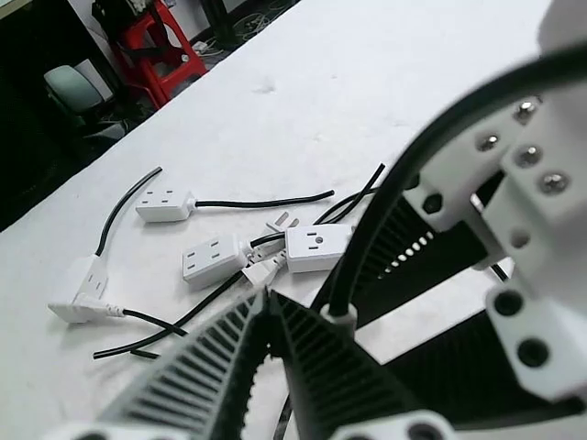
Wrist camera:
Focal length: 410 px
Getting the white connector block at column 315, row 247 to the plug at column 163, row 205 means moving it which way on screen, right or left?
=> Left
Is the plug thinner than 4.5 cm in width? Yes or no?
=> Yes
